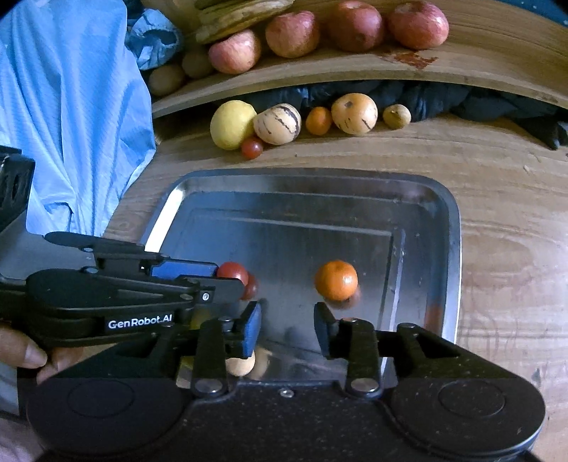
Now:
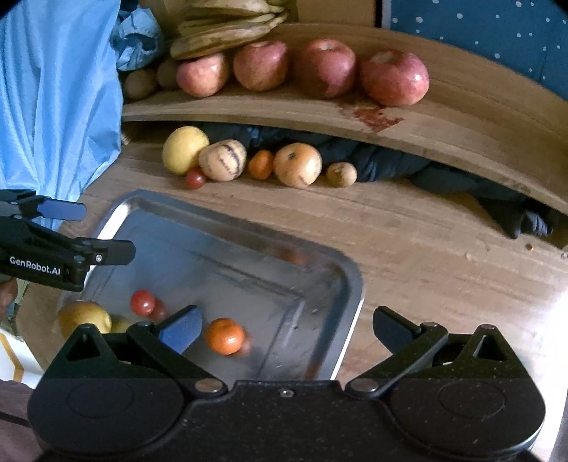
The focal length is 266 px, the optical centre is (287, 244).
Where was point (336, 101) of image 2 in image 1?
[373, 52]
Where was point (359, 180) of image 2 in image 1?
[413, 120]
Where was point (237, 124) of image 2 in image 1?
[285, 88]
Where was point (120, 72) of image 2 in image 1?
[142, 71]
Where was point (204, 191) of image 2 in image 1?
[264, 158]
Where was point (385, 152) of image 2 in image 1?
[431, 88]
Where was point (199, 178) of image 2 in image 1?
[256, 146]
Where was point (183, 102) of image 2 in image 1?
[220, 82]
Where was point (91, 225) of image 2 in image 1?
[140, 223]
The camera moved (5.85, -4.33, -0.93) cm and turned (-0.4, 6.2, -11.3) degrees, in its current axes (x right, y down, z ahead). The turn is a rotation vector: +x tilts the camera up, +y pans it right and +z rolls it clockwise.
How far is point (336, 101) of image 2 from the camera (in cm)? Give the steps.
In image 1: (373, 52)
Lens distortion: too large to triangulate
Estimated depth ≈ 24.0 cm
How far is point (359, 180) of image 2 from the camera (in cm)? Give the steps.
In image 1: (413, 120)
Lens distortion: too large to triangulate
Estimated depth ≈ 26.5 cm
